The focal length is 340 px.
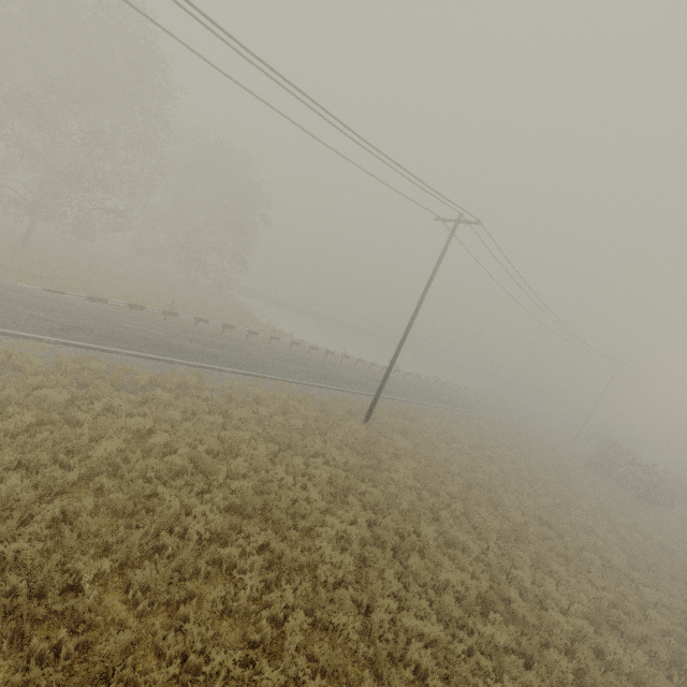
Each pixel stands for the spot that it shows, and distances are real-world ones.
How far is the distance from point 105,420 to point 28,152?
21297 millimetres

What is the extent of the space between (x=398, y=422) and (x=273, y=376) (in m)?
8.49

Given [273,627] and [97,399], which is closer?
[273,627]

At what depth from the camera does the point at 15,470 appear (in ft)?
25.2

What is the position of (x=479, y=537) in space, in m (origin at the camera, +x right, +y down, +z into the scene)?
(4.91, 7.01, 12.43)

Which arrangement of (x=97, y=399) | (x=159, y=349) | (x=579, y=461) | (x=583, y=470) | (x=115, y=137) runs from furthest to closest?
(x=579, y=461) → (x=583, y=470) → (x=115, y=137) → (x=159, y=349) → (x=97, y=399)

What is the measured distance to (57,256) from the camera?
90.2 feet

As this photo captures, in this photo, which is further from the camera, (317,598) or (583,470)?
(583,470)

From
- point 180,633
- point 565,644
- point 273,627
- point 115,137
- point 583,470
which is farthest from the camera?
point 583,470

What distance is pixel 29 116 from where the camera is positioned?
67.8 ft

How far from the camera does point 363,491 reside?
466 inches

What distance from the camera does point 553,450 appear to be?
111 ft

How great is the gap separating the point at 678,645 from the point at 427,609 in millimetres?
10005

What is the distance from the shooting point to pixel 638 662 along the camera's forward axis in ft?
29.0

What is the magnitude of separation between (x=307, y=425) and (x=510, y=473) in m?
14.2

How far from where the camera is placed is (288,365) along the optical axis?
78.0 feet

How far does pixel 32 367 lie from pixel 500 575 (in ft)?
52.4

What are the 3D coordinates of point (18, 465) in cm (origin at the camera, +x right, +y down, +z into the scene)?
(-734, 275, 777)

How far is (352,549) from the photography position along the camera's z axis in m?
9.29

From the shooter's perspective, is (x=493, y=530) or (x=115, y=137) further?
(x=115, y=137)
